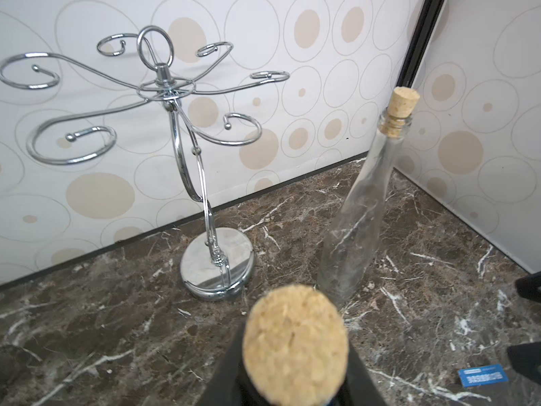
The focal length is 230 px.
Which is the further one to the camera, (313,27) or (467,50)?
(467,50)

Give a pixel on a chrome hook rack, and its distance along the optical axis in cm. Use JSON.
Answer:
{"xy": [216, 263], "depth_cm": 44.5}

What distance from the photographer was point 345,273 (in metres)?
0.345

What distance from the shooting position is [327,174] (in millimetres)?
642

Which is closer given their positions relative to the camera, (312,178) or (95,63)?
(95,63)

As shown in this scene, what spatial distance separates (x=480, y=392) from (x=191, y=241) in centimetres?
53.4

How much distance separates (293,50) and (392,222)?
0.415m

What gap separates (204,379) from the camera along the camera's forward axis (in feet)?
1.135

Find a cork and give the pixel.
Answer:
(294, 343)

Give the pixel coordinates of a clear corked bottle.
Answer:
[352, 218]

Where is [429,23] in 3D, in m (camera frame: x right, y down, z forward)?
(0.373, -0.393, 0.499)

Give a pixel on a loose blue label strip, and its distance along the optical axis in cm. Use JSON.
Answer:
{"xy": [482, 375], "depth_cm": 32.3}

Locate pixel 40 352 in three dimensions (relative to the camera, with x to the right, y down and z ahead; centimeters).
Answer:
(-35.5, 21.7, 38.2)

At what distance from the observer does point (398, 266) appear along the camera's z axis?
44.7 centimetres

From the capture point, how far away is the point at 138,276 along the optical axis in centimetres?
45.9

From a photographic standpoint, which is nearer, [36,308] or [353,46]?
[36,308]

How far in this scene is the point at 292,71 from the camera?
1.557 ft

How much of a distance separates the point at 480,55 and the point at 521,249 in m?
0.418

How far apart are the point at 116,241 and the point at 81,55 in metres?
0.347

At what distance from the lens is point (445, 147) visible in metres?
0.568

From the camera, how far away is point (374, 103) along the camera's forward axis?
0.628 metres
